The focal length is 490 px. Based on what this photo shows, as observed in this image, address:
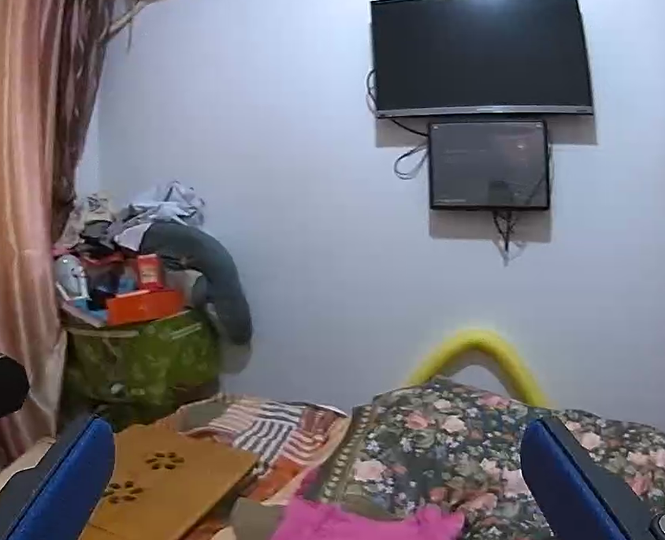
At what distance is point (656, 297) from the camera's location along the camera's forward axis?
138.4cm

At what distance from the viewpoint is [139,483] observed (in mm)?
785

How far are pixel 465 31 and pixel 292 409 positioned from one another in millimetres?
1286

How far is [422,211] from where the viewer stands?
64.58 inches

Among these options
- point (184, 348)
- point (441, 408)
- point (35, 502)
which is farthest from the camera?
point (184, 348)

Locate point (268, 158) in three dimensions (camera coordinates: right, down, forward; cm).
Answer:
(-24.2, -42.4, 181.5)

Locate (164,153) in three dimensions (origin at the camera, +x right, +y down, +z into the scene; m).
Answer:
(-0.723, -0.509, 1.981)

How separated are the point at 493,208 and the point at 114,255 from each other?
1.420m

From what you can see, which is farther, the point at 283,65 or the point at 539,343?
the point at 283,65

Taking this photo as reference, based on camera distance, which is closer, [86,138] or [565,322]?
[565,322]

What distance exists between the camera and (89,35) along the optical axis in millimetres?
1881

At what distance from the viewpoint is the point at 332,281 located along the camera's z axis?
1.781m

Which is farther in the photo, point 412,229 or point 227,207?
point 227,207

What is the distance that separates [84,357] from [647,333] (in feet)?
6.586

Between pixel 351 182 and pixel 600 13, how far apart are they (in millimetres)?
1109

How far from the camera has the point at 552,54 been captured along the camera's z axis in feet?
4.434

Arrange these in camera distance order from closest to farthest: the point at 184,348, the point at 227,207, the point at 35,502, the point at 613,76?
the point at 35,502 → the point at 613,76 → the point at 184,348 → the point at 227,207

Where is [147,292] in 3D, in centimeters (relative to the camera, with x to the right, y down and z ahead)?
(-61.8, 7.4, 155.2)

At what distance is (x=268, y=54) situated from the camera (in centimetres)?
177.3

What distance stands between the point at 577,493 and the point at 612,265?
1607mm

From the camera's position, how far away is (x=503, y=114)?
1.452 m

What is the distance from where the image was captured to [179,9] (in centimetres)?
190.4

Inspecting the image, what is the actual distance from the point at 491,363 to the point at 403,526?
3.600ft
